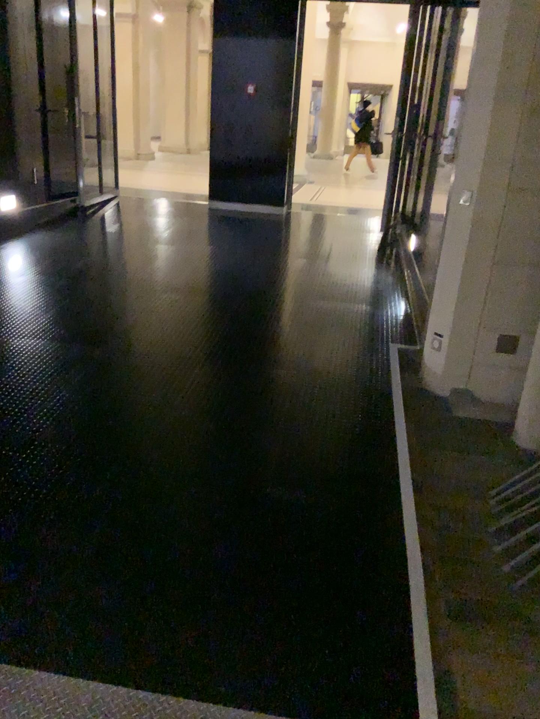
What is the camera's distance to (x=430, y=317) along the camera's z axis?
372cm

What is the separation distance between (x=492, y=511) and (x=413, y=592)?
72cm

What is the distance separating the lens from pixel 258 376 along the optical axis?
3.50 m

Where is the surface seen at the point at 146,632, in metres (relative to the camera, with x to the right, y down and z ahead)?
(-0.38, 0.86, 1.83)

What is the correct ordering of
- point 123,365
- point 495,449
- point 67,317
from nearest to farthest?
point 495,449 → point 123,365 → point 67,317

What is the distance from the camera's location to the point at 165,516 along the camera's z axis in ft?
7.66

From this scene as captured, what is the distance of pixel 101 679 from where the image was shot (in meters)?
1.71

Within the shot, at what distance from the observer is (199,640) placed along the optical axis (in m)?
1.82

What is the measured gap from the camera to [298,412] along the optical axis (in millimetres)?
3141

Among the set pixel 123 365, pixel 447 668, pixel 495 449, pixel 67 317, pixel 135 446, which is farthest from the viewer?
pixel 67 317

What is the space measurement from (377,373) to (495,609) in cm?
181

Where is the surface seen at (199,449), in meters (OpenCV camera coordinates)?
(-0.32, 0.45, 2.78)

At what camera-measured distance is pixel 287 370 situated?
3.61 metres

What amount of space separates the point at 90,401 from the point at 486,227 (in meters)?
2.37

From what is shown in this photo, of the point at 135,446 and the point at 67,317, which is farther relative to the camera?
the point at 67,317

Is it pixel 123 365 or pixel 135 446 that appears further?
pixel 123 365

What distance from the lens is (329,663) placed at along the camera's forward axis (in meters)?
1.78

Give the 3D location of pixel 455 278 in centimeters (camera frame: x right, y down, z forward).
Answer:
(109, -43, 349)

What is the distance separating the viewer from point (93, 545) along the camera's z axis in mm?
2172

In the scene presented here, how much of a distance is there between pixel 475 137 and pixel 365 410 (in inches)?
64.2

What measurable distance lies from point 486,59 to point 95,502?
297 centimetres

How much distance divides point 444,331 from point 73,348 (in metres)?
2.28
